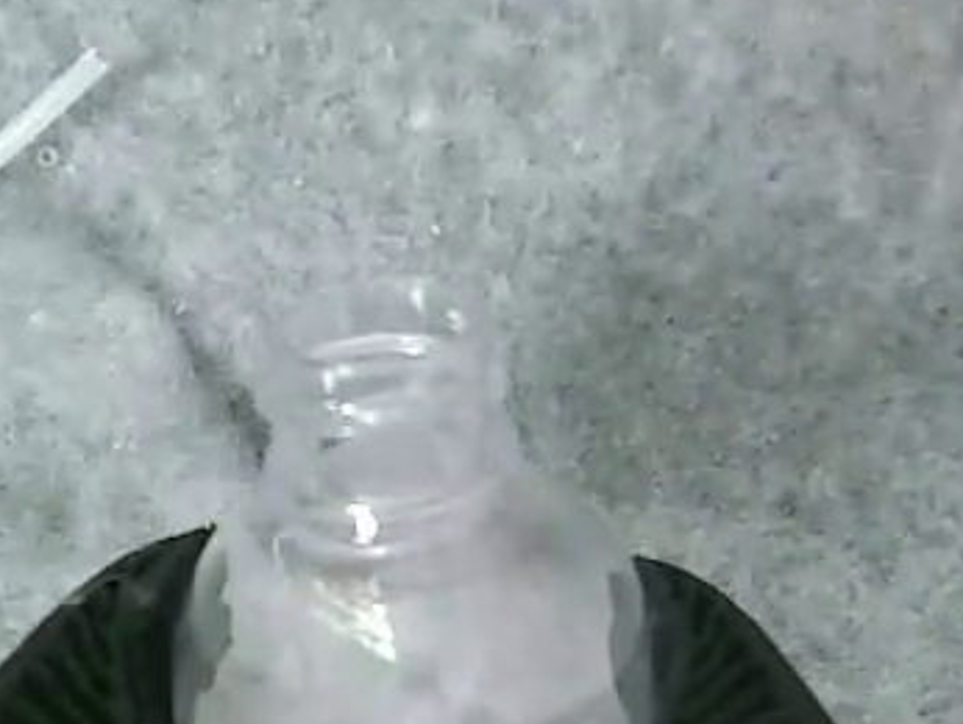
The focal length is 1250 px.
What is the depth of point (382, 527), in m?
0.121
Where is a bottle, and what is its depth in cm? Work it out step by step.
Location: (413, 703)
Endpoints: (176, 665), (647, 665)
Span in the image = 647 - 176 = 471 px
Actual span: about 4.4 cm
Distance from the camera = focal length * actual span / span in the image = 1250 * 4.4 / 471 = 11.7 cm
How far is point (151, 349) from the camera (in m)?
0.166
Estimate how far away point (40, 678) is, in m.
0.105
